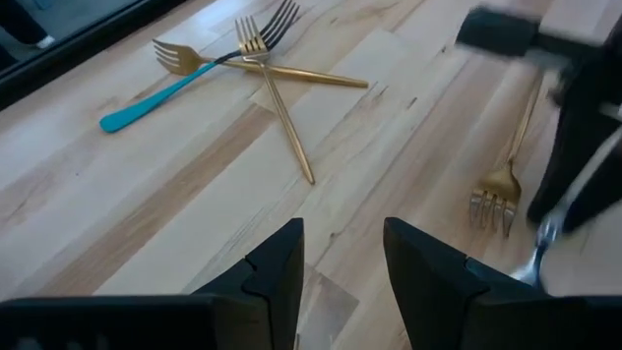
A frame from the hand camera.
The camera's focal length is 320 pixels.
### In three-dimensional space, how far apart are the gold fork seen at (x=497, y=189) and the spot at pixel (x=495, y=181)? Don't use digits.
Six millimetres

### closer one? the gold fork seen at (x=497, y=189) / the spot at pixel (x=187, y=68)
The gold fork seen at (x=497, y=189)

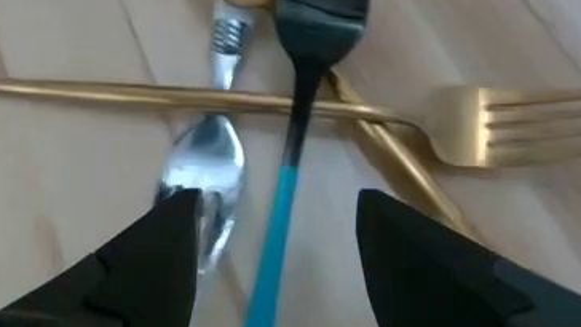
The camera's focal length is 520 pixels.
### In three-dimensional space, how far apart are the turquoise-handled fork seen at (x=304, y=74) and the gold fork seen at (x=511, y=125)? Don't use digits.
Sixty-four millimetres

